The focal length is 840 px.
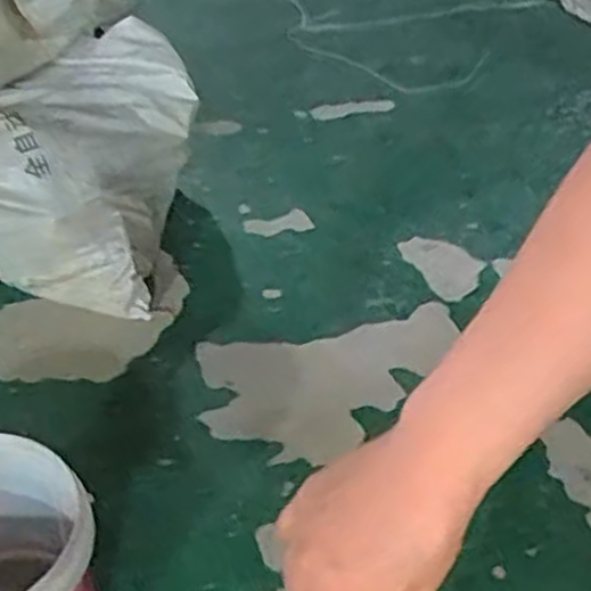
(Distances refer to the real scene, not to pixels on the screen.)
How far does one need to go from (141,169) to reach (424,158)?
1.919ft

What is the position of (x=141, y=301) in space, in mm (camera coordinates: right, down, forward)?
(-221, 9, 1200)

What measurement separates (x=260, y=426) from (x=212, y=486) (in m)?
0.111

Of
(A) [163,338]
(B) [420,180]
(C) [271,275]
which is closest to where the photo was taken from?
(A) [163,338]

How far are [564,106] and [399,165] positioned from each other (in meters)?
0.458

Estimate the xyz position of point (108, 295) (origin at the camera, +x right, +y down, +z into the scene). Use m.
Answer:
(-0.266, 0.000, 1.189)

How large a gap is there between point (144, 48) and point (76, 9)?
0.369ft

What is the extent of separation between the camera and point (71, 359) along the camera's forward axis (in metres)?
1.135

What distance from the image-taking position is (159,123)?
130.4cm

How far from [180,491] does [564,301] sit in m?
0.737

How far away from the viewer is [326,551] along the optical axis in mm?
360

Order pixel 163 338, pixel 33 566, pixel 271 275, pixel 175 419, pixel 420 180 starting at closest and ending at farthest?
pixel 33 566 → pixel 175 419 → pixel 163 338 → pixel 271 275 → pixel 420 180

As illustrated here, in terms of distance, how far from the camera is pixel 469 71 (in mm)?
1867

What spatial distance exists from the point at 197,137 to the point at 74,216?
0.455 metres

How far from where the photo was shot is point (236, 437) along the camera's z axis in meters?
1.045

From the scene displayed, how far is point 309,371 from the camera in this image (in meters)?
1.139

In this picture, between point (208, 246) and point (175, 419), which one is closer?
point (175, 419)

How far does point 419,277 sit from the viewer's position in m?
1.305

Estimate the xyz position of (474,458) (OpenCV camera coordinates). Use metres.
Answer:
(0.073, 0.067, 0.340)

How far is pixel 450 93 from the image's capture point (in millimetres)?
1796

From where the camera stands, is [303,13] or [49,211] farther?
[303,13]

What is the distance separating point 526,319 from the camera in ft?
1.106

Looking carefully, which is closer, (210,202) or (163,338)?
(163,338)
